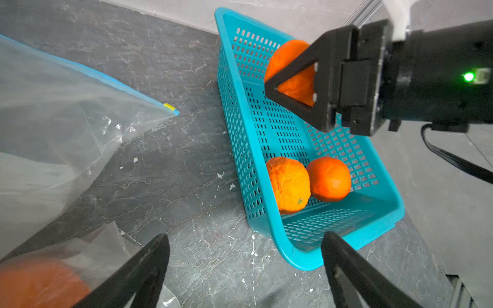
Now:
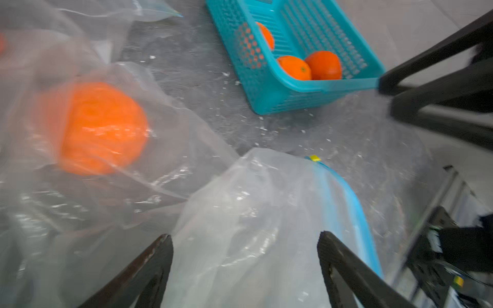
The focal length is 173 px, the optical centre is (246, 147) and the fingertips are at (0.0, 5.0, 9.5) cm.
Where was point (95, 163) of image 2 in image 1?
out of view
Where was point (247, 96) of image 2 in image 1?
[244, 206]
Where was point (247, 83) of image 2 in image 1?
[245, 190]
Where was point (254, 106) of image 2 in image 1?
[248, 220]
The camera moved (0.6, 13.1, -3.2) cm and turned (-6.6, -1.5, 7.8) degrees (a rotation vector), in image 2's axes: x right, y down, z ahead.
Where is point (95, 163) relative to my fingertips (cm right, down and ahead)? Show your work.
In image 1: out of view, so can't triangulate
Depth ≈ 14.4 cm
Right of the camera = (x − centre x) × depth / focal length = (95 − 246) × 14.4 / 173 = -12.6 cm
Down from the camera = (y − centre y) × depth / focal length = (163 − 147) × 14.4 / 173 = 1.3 cm
From the fingertips = (right, down, depth) − fingertips = (-12.6, 1.3, 14.4) − (0.0, 5.0, 9.5) = (-12.6, -3.7, 4.9) cm
If I closed now, would that point be between the fingertips? no
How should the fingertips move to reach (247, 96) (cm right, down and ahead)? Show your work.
In image 1: (244, 206)
Lens distortion: small
Without the rotation = (244, 206) rotated by (6.6, 1.5, -7.8) degrees = (255, 184)
Shift in y = 184 − 96 = 88 px
Pixels from centre = 184 − 147 = 37 px
Depth = (focal length × move down − pixels from centre × move ahead) / shift = (173 × 13.1 − 37 × (-3.2)) / 88 = (2266.3 − (-118.4)) / 88 = 2384.7 / 88 = 27.1 cm
Right of the camera ≈ 0.3 cm
Down from the camera ≈ -7.4 cm
From the fingertips = (right, down, depth) − fingertips = (0.3, -7.4, 27.1) − (0.0, 5.0, 9.5) = (0.3, -12.4, 17.6) cm
If I closed now, would that point be between the fingertips? no
